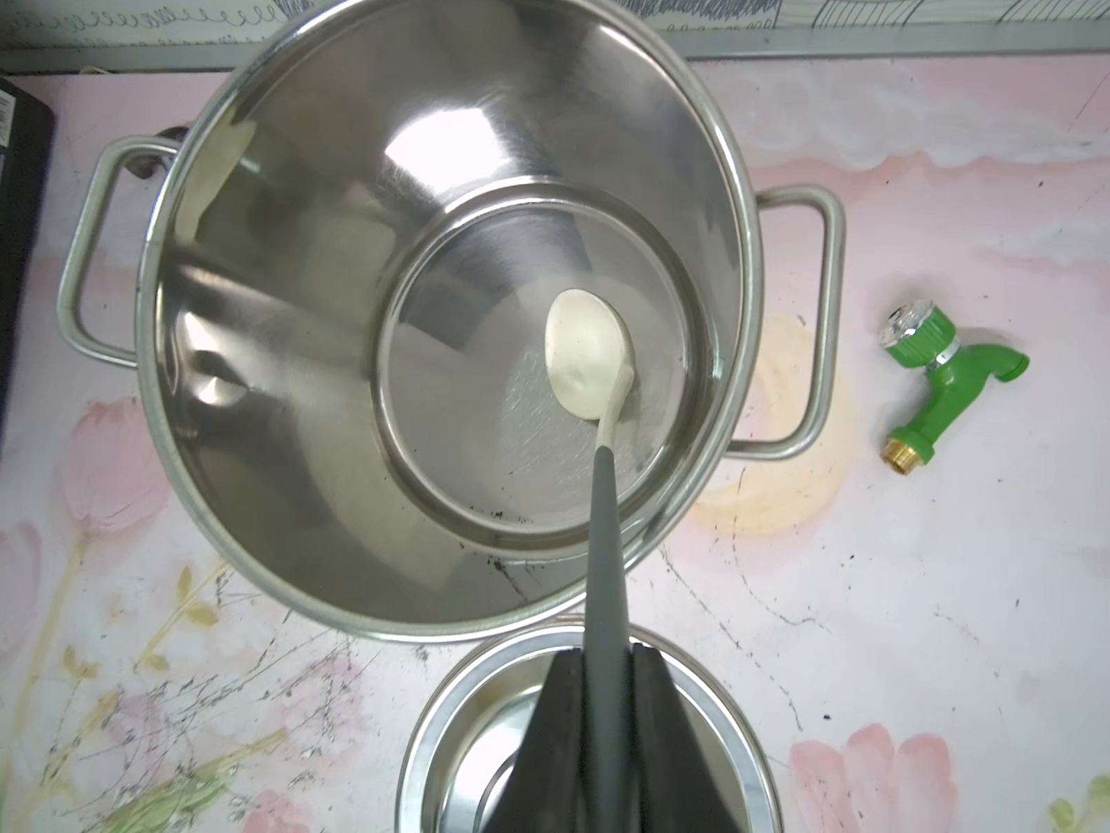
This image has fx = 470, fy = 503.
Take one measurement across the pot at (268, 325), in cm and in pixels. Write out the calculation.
Real size ≈ 26.2 cm
Edge pixels: (178, 494), (721, 113)
Size in the image = √((721 - 178)² + (494 - 113)²) = 663 px
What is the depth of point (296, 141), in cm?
23.8
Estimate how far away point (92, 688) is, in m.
0.372
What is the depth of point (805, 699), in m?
0.314
